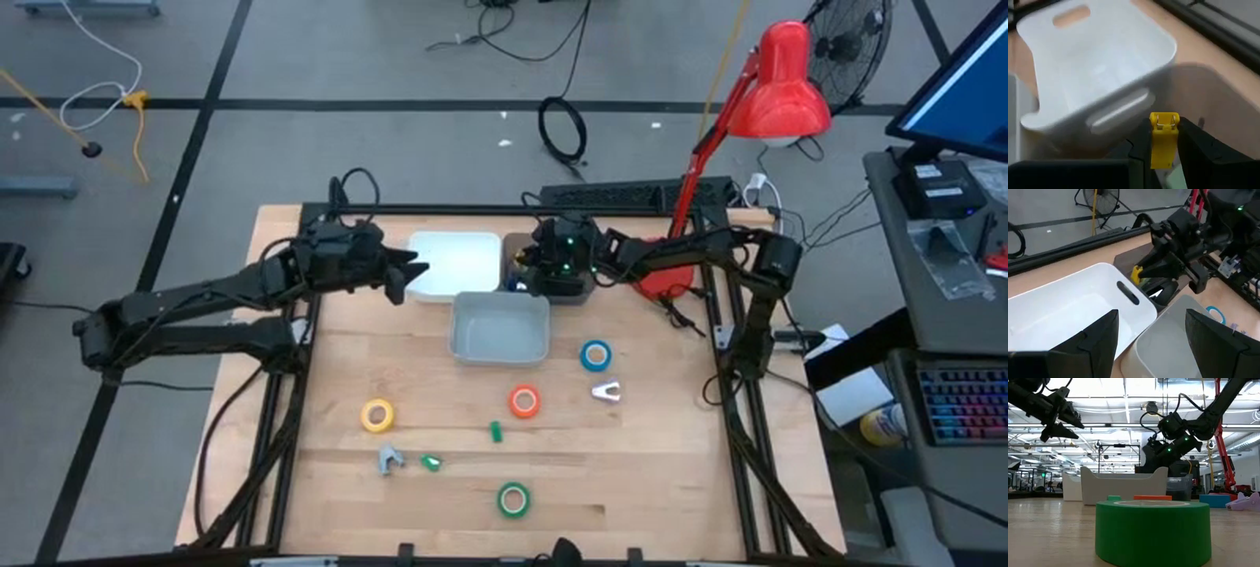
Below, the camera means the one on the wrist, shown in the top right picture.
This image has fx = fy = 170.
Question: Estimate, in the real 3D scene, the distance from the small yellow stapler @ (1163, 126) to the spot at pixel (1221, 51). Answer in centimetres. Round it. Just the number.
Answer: 19

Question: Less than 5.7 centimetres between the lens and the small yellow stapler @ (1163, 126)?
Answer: nope

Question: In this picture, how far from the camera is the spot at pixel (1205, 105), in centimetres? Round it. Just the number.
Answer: 15

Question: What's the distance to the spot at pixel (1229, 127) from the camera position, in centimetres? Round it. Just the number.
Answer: 17

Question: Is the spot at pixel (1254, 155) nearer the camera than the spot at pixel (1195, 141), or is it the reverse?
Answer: spot at pixel (1195, 141)

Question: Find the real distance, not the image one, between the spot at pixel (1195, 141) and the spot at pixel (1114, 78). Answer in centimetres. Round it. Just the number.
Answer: 19

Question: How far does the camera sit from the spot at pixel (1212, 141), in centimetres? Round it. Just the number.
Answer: 7

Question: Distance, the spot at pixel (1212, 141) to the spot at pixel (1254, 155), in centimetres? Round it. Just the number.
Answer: 12

